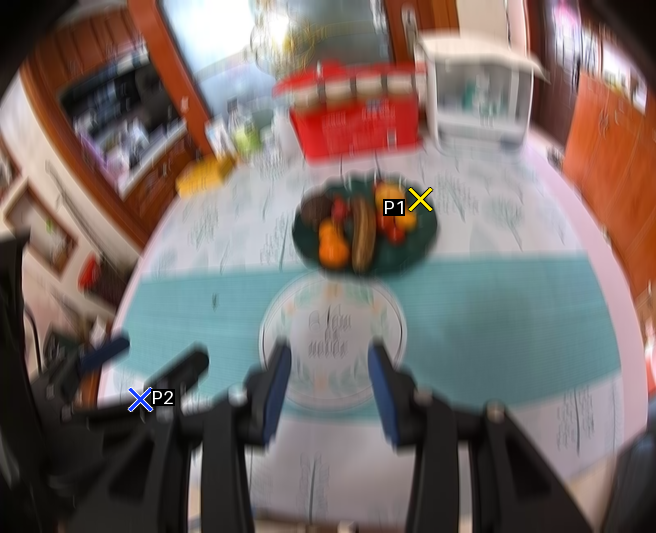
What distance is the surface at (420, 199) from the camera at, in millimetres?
About 404mm.
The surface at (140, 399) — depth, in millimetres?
About 82mm.
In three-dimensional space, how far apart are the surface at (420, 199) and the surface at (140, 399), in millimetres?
About 453mm.
